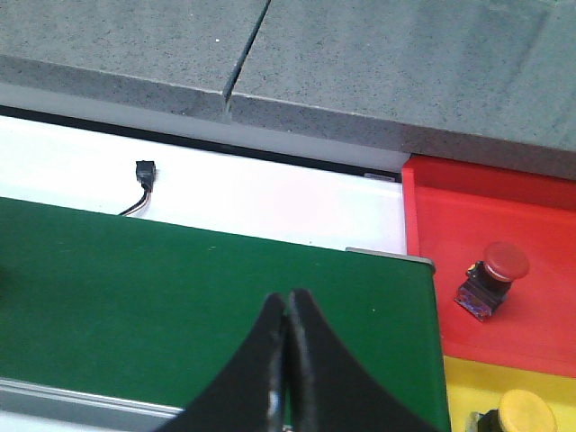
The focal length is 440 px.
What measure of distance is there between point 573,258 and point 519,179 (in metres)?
0.103

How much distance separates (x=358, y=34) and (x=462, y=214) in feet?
0.914

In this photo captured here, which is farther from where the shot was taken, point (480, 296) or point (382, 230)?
point (382, 230)

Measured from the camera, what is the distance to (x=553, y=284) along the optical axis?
466mm

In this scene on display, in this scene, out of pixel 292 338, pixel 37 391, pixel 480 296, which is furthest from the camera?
pixel 480 296

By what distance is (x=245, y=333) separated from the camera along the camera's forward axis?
0.327 metres

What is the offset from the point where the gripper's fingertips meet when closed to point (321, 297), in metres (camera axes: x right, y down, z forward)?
(0.026, 0.041, 0.236)

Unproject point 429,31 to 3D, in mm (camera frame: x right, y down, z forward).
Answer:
(205, -247, 632)

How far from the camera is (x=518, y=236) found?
0.508 metres

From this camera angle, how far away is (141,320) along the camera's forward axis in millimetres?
326

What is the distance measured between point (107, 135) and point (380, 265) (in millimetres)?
380

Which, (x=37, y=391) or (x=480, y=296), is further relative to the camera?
(x=480, y=296)

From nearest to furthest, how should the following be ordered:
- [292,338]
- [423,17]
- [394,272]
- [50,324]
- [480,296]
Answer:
[292,338] < [50,324] < [394,272] < [480,296] < [423,17]

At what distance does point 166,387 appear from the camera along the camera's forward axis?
297 millimetres

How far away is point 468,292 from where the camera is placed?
0.421 meters

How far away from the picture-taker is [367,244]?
47.9cm

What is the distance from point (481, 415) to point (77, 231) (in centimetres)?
35.5

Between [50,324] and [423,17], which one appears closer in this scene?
[50,324]

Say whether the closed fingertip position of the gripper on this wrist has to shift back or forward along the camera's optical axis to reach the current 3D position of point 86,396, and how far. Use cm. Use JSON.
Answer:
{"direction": "forward", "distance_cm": 17.4}

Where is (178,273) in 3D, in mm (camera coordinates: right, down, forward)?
(-85, 54, 356)

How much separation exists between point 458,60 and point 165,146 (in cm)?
39.3

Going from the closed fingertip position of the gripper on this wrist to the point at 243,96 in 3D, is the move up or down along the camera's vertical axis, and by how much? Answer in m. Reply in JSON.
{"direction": "up", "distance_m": 0.151}

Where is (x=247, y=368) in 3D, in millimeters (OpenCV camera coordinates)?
(-6, 28, 77)

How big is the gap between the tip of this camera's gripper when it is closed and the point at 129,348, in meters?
0.235

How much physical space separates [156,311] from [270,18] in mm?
446

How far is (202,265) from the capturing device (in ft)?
1.190

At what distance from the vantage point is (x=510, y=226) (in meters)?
0.517
